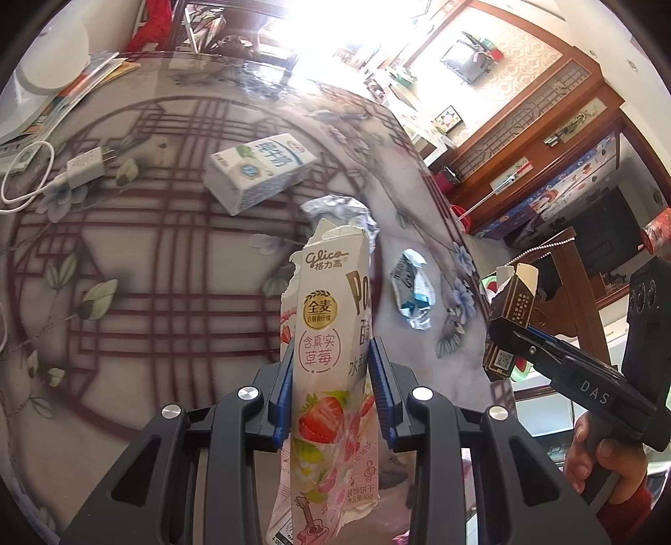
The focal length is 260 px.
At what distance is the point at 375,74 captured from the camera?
9.375ft

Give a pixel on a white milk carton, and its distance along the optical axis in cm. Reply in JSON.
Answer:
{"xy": [258, 172], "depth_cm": 21.0}

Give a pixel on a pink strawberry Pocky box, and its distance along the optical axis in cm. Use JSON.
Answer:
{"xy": [320, 318], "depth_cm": 8.9}

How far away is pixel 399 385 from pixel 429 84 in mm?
3797

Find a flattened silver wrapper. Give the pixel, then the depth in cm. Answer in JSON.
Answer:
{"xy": [413, 293], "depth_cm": 25.9}

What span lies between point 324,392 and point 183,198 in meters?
0.219

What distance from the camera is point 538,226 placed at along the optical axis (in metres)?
2.522

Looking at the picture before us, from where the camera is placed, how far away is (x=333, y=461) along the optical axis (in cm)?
7.9

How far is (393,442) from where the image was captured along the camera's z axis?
0.202ft

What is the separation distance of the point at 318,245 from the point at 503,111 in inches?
110.81

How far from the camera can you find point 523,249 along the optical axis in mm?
3090

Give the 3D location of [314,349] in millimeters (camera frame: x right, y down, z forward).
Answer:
(-7, 23, 87)

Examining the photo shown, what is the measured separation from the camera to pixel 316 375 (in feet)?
0.276

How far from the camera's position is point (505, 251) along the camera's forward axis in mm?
2720

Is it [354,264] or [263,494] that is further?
[263,494]

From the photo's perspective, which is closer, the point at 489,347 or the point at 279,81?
the point at 489,347

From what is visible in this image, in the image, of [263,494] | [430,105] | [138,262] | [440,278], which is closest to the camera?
[263,494]

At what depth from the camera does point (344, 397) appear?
0.083 meters

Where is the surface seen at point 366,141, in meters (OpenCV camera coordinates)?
(0.057, -0.262, 0.425)

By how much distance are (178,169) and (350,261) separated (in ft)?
0.759
